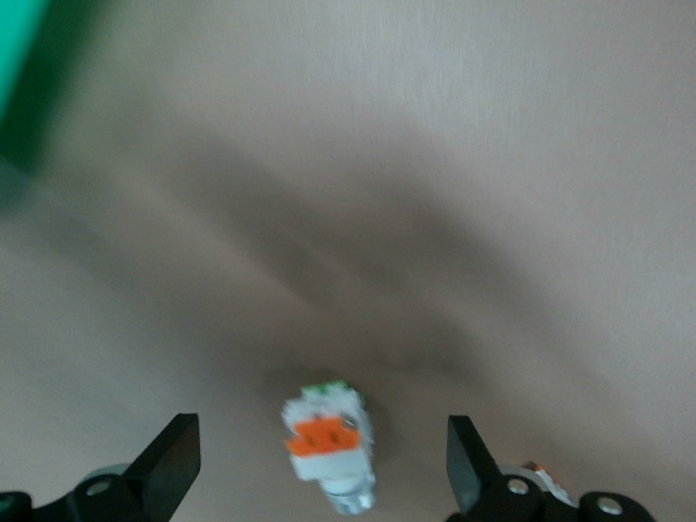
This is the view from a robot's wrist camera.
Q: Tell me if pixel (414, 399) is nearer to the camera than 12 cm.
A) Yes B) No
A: B) No
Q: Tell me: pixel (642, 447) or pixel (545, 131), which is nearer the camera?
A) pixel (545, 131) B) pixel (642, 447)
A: A) pixel (545, 131)
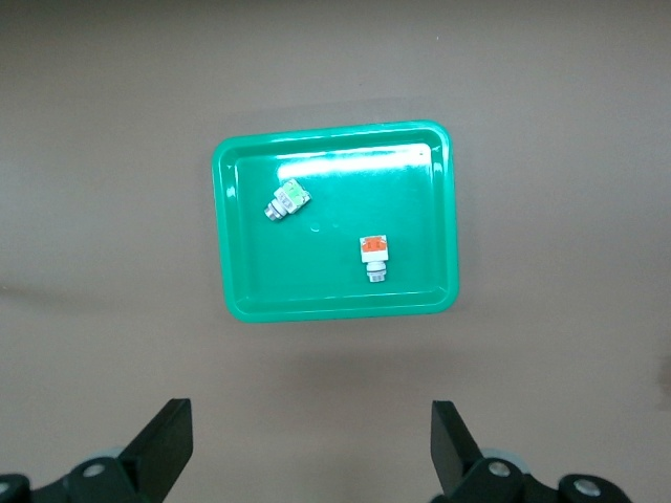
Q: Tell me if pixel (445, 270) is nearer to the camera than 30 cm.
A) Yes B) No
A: B) No
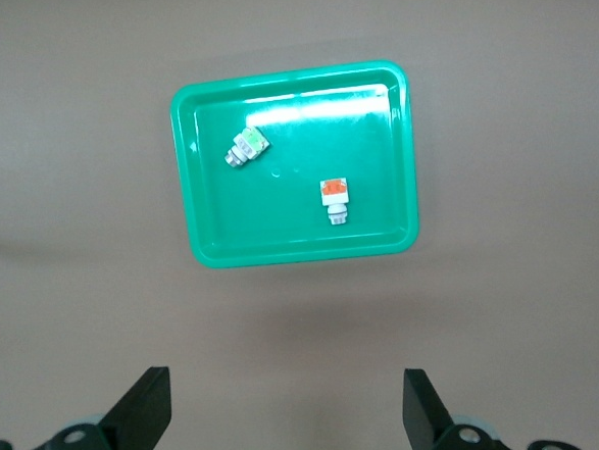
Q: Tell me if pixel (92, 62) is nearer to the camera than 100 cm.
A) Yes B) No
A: A) Yes
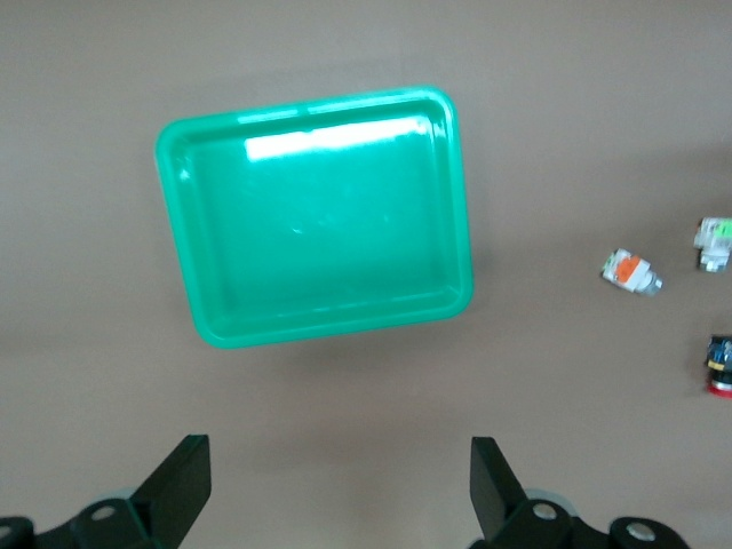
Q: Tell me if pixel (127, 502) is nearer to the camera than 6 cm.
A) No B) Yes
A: A) No
